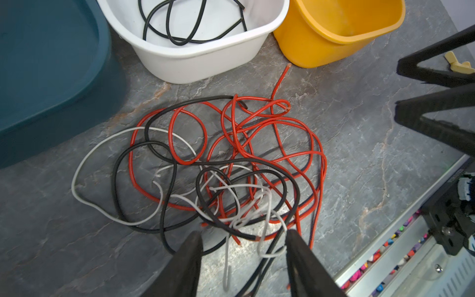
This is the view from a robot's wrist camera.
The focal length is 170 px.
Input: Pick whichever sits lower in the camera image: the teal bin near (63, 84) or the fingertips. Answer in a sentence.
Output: In the camera image, the fingertips appear lower than the teal bin near (63, 84).
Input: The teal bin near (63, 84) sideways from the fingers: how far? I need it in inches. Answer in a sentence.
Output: The lateral shift required before the jaws line up with the teal bin near (63, 84) is 6.5 in left.
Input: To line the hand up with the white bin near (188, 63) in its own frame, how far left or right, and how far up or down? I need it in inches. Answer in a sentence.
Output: The alignment correction needed for the white bin near (188, 63) in gripper coordinates is 1.7 in left and 3.3 in up.
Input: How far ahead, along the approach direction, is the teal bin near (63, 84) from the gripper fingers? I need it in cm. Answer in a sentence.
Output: Along where the gripper points, the separation between its tips and the teal bin near (63, 84) is 10.5 cm.
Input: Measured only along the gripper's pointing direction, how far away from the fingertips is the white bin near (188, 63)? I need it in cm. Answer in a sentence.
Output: Counting only the direction the gripper points, the white bin near (188, 63) is ahead of the jaw tips by 9.7 cm.
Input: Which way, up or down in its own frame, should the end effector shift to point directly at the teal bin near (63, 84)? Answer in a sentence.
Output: To aim directly at the teal bin near (63, 84), the end effector must shift, in its own frame, up.
